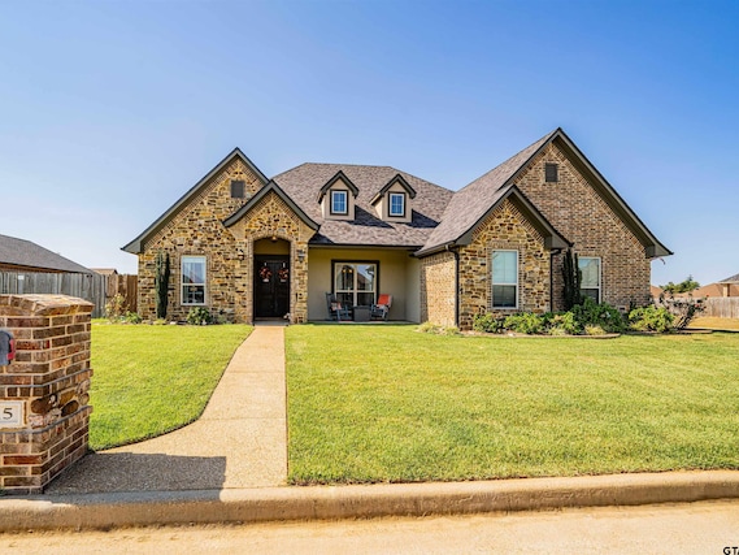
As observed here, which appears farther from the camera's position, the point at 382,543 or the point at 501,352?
the point at 501,352

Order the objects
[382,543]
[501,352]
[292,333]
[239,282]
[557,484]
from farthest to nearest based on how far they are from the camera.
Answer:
1. [239,282]
2. [292,333]
3. [501,352]
4. [557,484]
5. [382,543]

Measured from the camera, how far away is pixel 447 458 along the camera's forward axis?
13.1 feet

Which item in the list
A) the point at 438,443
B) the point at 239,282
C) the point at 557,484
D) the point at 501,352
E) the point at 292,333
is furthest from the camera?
the point at 239,282

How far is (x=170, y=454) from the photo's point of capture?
4087 millimetres

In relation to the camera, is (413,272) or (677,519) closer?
(677,519)

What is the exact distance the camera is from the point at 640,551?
3.02 meters

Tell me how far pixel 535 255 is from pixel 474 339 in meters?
4.68

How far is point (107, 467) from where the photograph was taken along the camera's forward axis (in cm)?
374

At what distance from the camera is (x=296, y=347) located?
990 cm

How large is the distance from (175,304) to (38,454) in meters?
13.2

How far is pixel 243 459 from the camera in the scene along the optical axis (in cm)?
400

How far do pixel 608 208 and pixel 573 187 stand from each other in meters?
1.54

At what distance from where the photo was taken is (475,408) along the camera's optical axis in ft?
18.0

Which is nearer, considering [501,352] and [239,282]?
[501,352]

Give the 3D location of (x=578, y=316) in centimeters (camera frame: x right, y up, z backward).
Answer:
(664, -124, -1440)

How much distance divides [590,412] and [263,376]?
4.76 meters

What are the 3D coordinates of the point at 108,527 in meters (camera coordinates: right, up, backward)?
(-1.88, -1.79, -3.10)

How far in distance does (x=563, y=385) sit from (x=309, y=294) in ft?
41.7

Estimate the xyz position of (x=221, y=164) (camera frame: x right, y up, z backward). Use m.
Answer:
(-5.43, 4.14, -15.98)

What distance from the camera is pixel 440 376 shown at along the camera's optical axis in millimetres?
7229

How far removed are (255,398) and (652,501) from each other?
4508 mm

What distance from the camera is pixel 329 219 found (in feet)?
60.7
